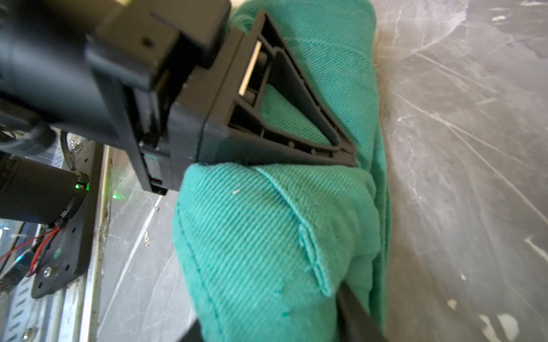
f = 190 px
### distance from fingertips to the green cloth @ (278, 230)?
Approximately 50 mm.

